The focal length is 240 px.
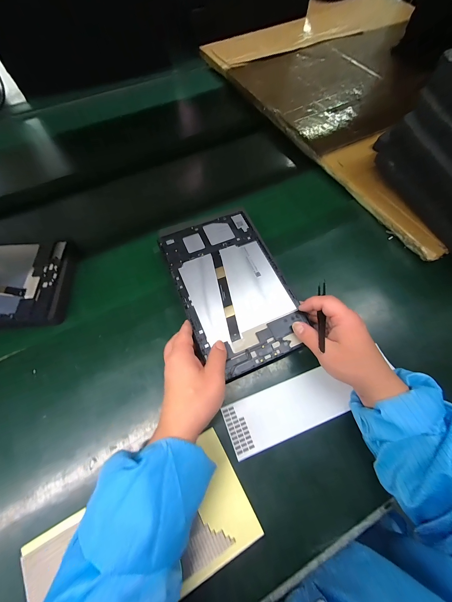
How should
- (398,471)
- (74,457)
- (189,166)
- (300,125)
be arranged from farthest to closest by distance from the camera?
(189,166) → (300,125) → (74,457) → (398,471)

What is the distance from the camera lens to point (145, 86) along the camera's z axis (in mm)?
751

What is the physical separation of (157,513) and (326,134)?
689mm

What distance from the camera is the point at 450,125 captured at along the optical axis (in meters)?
0.33

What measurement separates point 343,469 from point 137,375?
0.29 m

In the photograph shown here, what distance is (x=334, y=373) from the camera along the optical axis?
28.3 cm

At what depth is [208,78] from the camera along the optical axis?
0.74m

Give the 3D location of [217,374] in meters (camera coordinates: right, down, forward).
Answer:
(-0.009, 0.079, 0.257)

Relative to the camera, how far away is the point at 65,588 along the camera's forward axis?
0.17 metres

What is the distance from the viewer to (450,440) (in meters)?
0.23

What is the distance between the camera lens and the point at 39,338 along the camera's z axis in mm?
347

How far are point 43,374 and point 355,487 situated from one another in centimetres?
43.4

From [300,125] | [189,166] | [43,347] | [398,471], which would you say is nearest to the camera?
[398,471]

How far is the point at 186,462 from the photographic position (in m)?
0.21

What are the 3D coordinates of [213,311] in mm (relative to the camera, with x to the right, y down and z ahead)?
(-18, 14, 331)

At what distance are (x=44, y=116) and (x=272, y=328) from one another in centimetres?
91.1

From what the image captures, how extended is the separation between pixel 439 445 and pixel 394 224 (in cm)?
34.7

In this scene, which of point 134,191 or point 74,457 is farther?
point 134,191

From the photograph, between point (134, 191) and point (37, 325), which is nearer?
point (37, 325)

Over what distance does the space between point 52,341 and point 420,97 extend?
2.113ft

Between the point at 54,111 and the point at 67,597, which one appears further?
the point at 54,111

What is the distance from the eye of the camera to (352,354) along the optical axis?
0.884 ft

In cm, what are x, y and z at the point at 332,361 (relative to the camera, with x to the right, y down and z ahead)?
(12.6, 7.1, 28.2)
